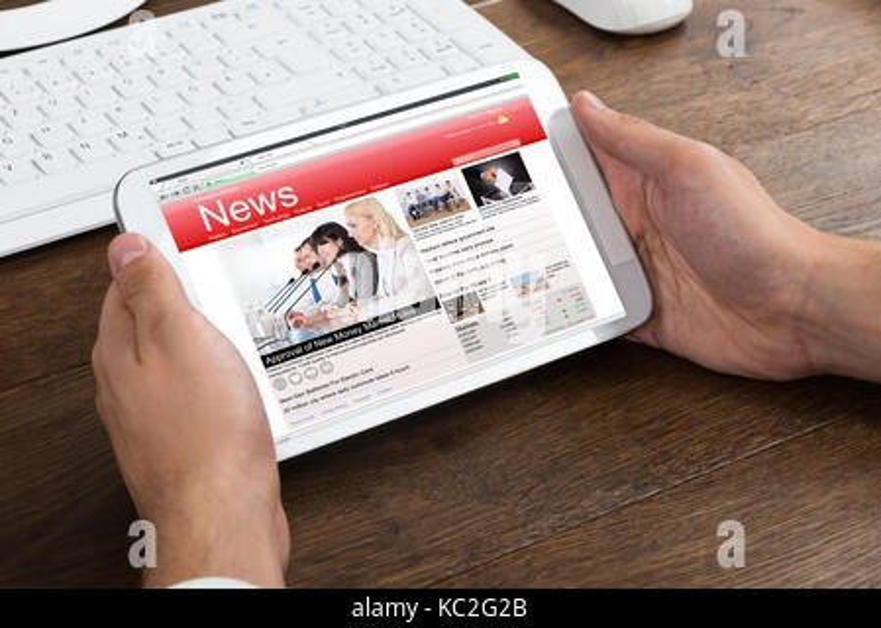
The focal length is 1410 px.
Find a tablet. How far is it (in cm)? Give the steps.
Location: (397, 250)
Opposite edges: (122, 226), (621, 226)
Size in the image = 621 - 122 = 499 px
Actual size ≈ 21.5 cm
Depth = focal length · actual size / size in the image = 1410 · 21.5 / 499 = 60.8 cm
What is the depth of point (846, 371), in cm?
60.7
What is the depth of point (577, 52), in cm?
80.3
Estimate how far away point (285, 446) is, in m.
0.580
